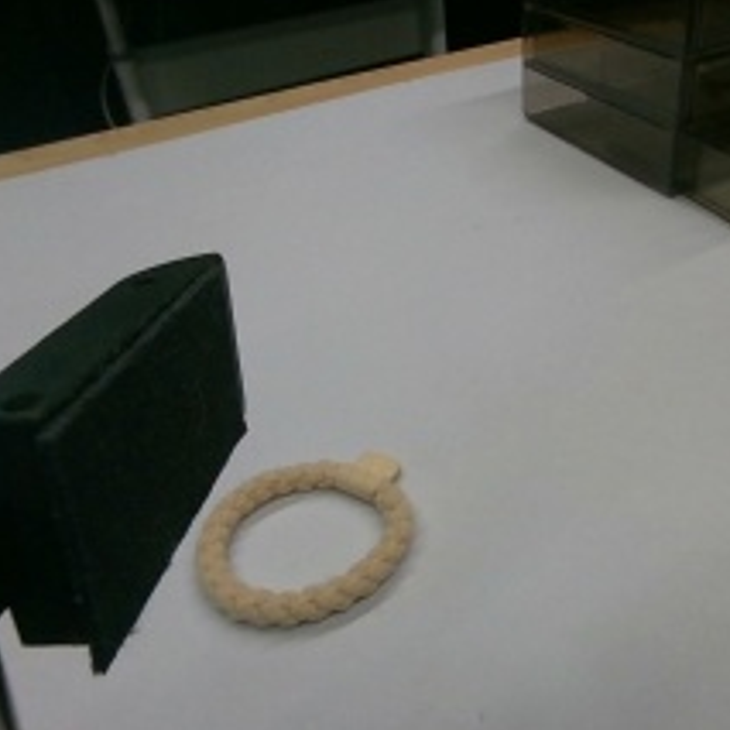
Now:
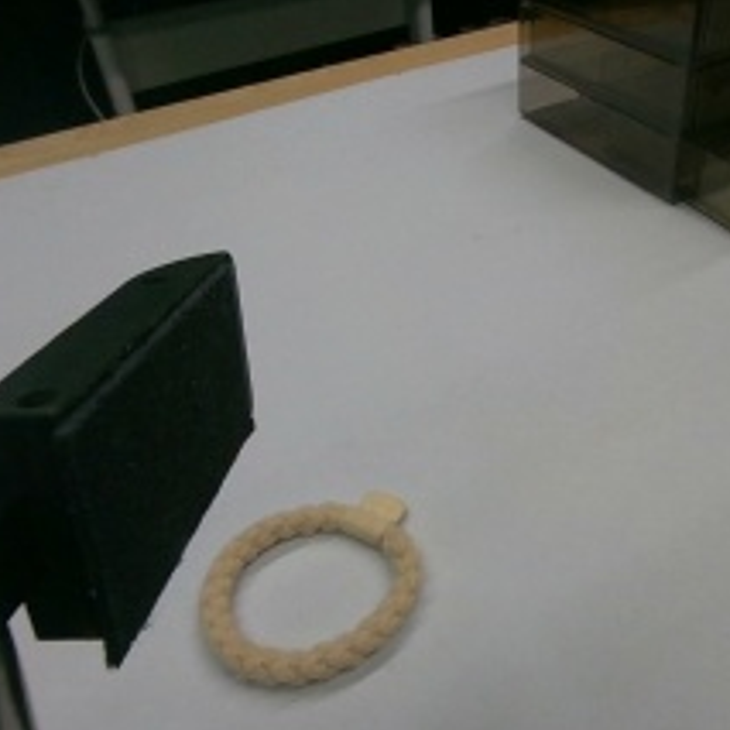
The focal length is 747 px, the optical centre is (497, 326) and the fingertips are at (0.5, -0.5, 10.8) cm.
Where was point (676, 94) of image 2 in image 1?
[673, 88]
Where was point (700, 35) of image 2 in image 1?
[694, 30]
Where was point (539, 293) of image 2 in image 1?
[537, 278]
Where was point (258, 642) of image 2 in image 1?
[251, 584]
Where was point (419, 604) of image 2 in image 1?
[410, 555]
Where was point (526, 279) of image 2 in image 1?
[524, 265]
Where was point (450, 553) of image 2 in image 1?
[443, 510]
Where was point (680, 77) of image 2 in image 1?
[676, 71]
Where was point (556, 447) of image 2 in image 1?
[550, 417]
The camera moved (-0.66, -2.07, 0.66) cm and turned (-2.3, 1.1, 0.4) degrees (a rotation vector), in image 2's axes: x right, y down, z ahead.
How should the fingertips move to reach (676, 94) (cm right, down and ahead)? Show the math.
Match in image 1: (673, 88)
Lens distortion: small
With the camera's turn undone = (673, 88) rotated by (2.3, -1.1, -0.4) degrees = (658, 54)
Disparity in y = 54 - 94 = -40 px
Pixels from centre = 54 - 326 = -272 px
Depth = (focal length * move down - pixels from centre * move ahead) / disparity = (747 * (-2.07) - (-272) * 0.66) / (-40) = (-1546.29 - (-179.52)) / (-40) = -1366.77 / (-40) = 34.2 cm
Right of the camera = (x - centre x) * depth / focal length = (676 - 497) * 34.2 / 747 = 8.2 cm
Down from the camera = (y - centre y) * depth / focal length = (94 - 326) * 34.2 / 747 = -10.6 cm
Offset = (right, down, depth) - fingertips = (8.2, -10.6, 34.2) - (0.5, -0.5, 10.8) = (7.7, -10.1, 23.4) cm
Between the fingers? no
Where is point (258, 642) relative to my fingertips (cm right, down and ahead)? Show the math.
Match in image 1: (251, 584)
Lens distortion: small
With the camera's turn undone = (251, 584) rotated by (2.3, -1.1, -0.4) degrees = (240, 554)
Disparity in y = 554 - 642 = -88 px
Pixels from centre = 554 - 326 = 228 px
Depth = (focal length * move down - pixels from centre * move ahead) / disparity = (747 * (-2.07) - 228 * 0.66) / (-88) = (-1546.29 - 150.48) / (-88) = -1696.77 / (-88) = 19.3 cm
Right of the camera = (x - centre x) * depth / focal length = (258 - 497) * 19.3 / 747 = -6.2 cm
Down from the camera = (y - centre y) * depth / focal length = (642 - 326) * 19.3 / 747 = 8.2 cm
Offset = (right, down, depth) - fingertips = (-6.2, 8.2, 19.3) - (0.5, -0.5, 10.8) = (-6.7, 8.7, 8.5) cm
Between the fingers? no
